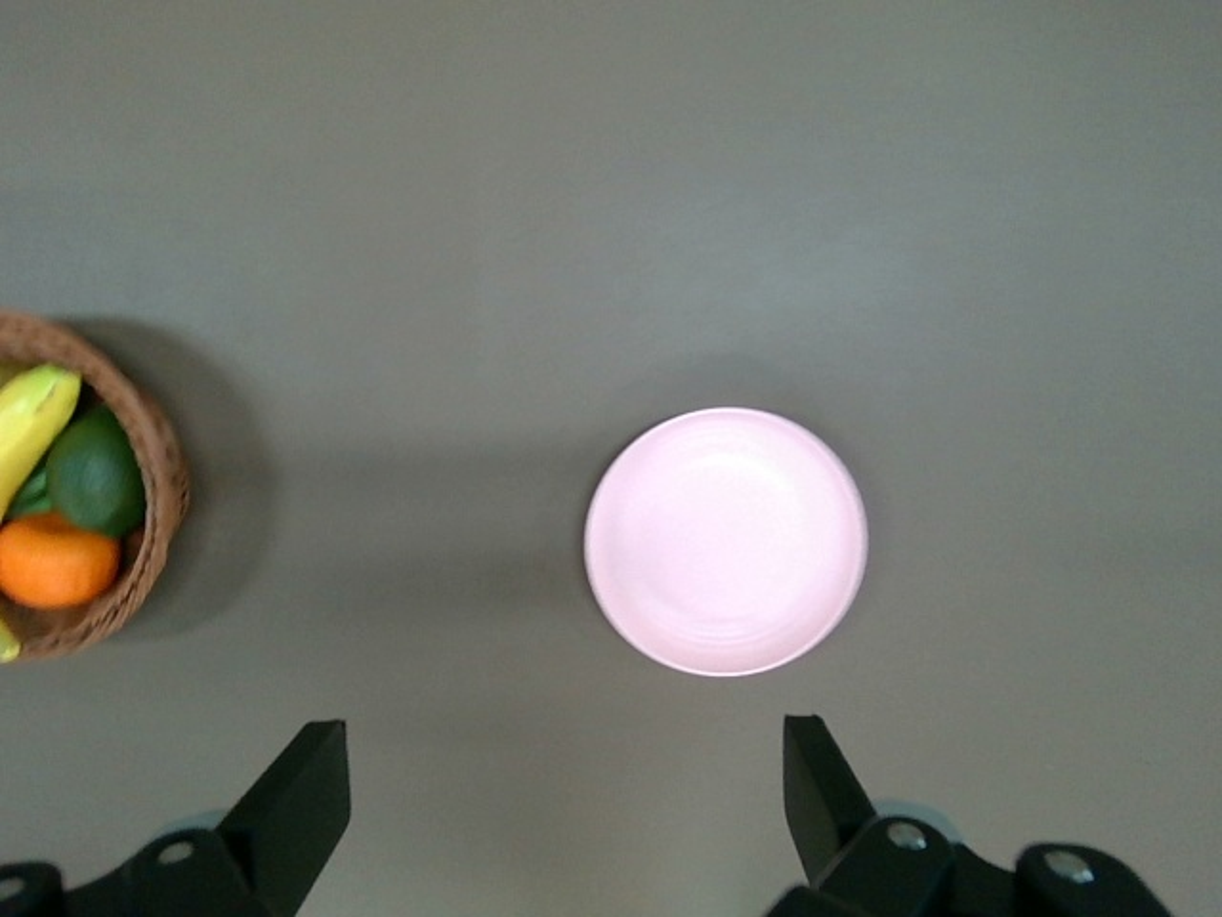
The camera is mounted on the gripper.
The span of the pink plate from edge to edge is 20.0 cm.
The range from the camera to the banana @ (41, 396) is 47.6 cm.
